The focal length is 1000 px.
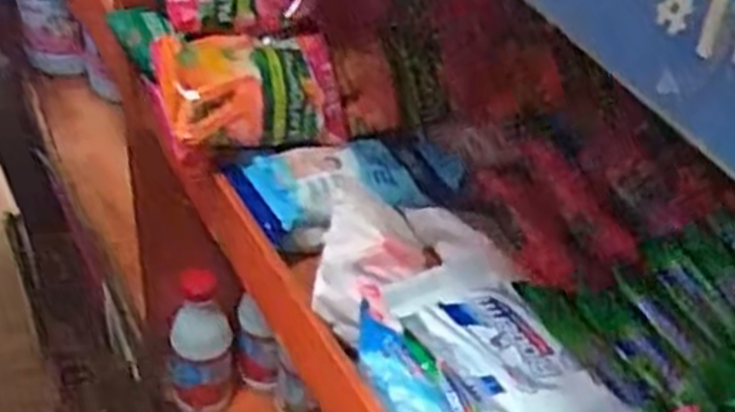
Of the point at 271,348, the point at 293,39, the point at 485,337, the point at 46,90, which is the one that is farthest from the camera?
the point at 46,90

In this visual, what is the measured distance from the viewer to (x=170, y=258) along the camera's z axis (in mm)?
780

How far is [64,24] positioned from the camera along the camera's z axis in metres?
1.030

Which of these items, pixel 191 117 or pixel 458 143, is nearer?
pixel 191 117

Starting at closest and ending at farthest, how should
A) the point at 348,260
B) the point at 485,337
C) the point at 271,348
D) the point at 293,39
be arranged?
the point at 485,337, the point at 348,260, the point at 293,39, the point at 271,348

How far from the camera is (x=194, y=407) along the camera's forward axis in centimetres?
76.4

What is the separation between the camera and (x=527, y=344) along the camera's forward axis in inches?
16.39

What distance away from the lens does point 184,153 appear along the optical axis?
0.516 m

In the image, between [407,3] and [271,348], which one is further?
[271,348]

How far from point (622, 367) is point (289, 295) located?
15.7 cm

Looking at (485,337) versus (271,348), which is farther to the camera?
(271,348)

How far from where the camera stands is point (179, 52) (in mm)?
503

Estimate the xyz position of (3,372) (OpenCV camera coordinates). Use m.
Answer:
(-0.189, 0.087, 0.522)

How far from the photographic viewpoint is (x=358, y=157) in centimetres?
53.2

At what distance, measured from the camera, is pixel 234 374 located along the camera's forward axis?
2.528 ft

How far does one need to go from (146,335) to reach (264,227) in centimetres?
33.6

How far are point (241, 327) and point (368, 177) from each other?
0.932 feet

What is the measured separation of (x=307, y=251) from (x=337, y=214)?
28 mm

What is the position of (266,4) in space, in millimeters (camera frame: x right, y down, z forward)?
(-52, -104, 526)

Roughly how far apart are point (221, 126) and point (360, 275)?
0.333 feet

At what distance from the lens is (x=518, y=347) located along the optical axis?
41.4 centimetres

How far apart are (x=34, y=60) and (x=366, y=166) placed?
2.264ft

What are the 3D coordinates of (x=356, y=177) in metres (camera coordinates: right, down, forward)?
(-0.006, -0.014, 0.515)
